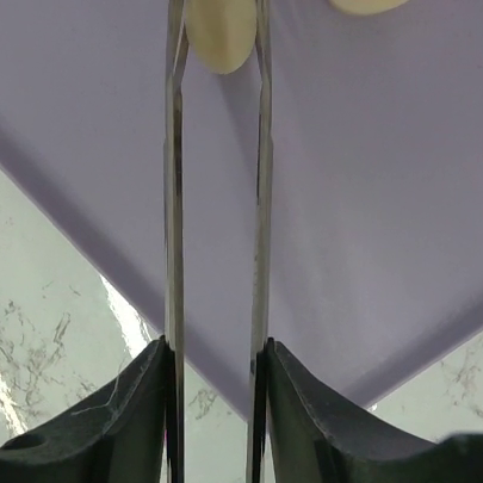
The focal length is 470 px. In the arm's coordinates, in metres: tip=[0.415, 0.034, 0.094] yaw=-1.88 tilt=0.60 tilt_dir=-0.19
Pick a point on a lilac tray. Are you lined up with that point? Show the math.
Lilac tray: at (440, 124)
Going straight down, the gripper lands at: (229, 288)
Error right in the picture ≈ 0.089 m
Error up in the picture ≈ 0.074 m
Picture right, in the arm's axes = (cos(yaw), sin(yaw)) = (cos(-1.88), sin(-1.88)) = (-0.304, -0.953)
Picture up, in the arm's axes = (-sin(yaw), cos(yaw)) = (0.953, -0.304)
Move = error right × picture right + error up × picture up = 0.089 × (-0.304, -0.953) + 0.074 × (0.953, -0.304) = (0.043, -0.107) m
Target = tip + move = (0.415, 0.034) + (0.043, -0.107) = (0.458, -0.073) m
Distance to move = √(0.043² + (-0.107)²) = 0.115 m
Lined up (within 0.02 m)? 0.115 ≥ 0.02, so no
